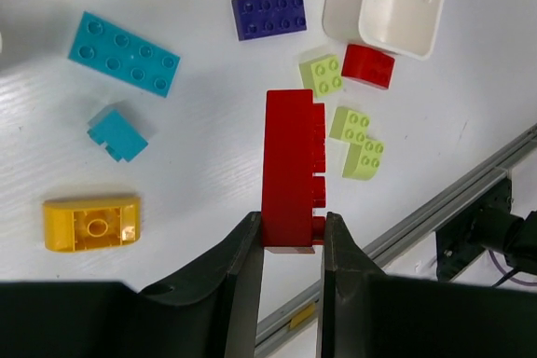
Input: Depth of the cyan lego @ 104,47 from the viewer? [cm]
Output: 23.2 cm
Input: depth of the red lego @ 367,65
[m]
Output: 0.362 m
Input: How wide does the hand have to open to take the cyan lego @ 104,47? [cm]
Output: 3.1 cm
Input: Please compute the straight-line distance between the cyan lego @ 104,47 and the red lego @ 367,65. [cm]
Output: 23.4 cm
